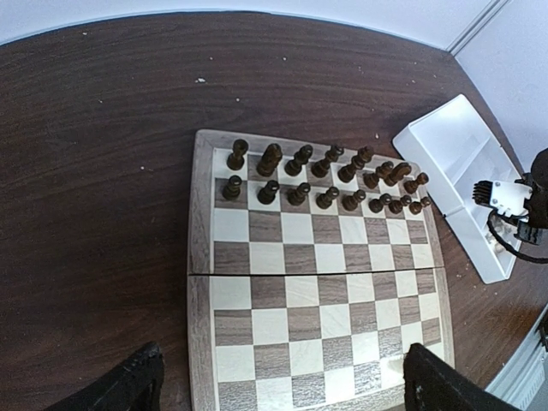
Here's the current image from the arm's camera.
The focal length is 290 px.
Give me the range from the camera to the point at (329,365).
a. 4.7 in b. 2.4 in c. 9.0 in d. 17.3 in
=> c.
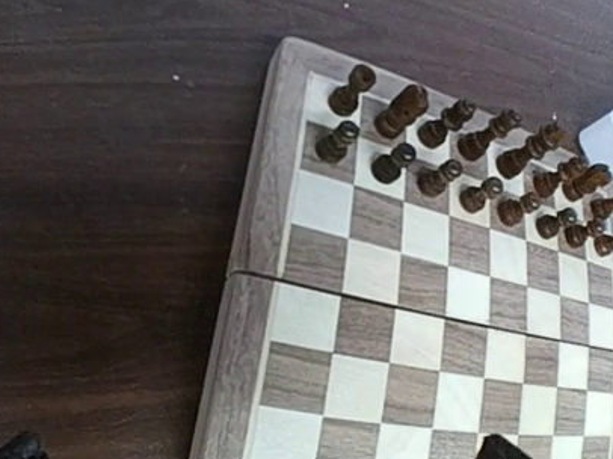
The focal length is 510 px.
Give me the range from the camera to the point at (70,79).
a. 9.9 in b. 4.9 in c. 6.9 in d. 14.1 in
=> a.
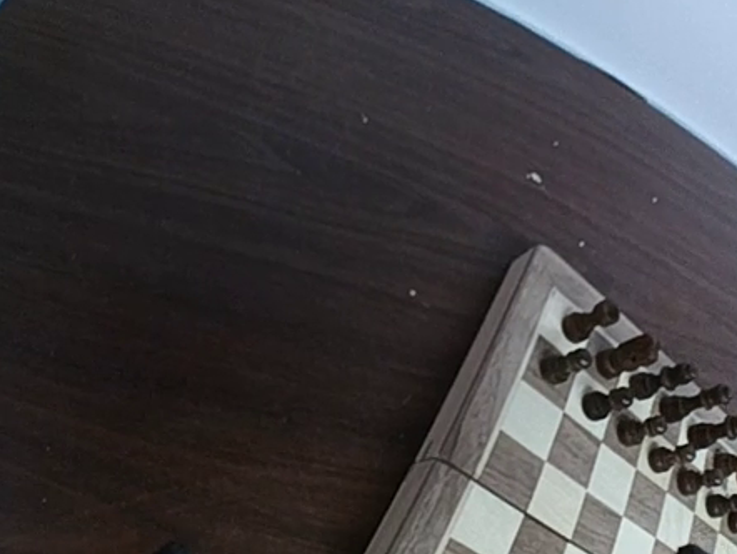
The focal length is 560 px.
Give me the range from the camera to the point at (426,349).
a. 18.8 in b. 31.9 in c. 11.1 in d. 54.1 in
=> c.
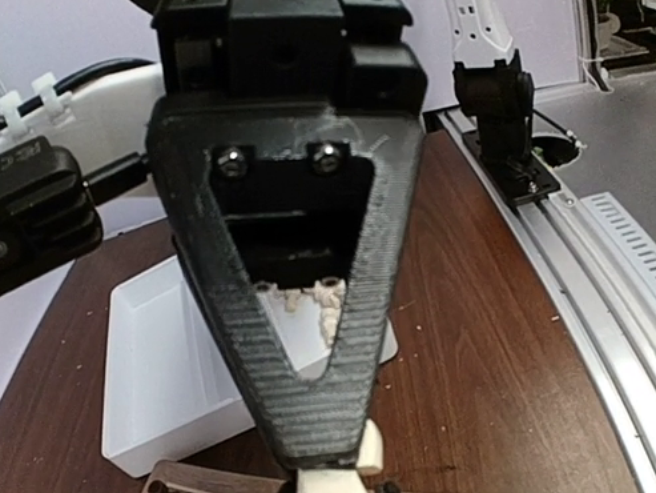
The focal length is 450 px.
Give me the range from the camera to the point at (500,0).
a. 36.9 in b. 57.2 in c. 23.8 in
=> c.
